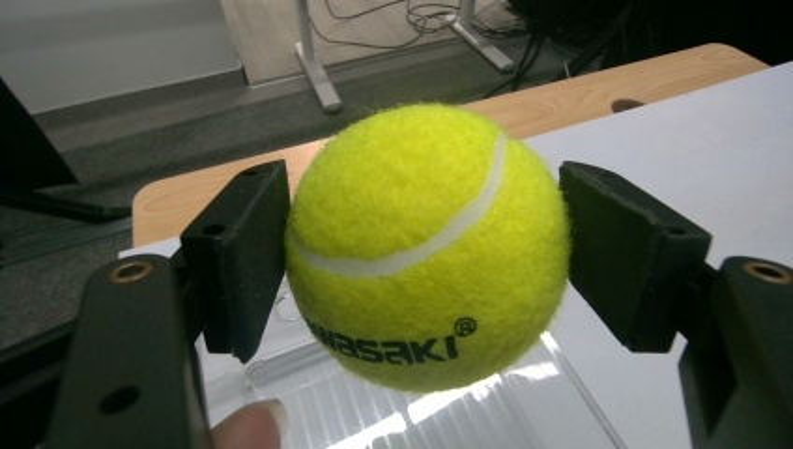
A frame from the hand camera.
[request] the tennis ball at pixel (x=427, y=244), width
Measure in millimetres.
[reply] 55 millimetres
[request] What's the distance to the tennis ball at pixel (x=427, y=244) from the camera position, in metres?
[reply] 0.064 metres
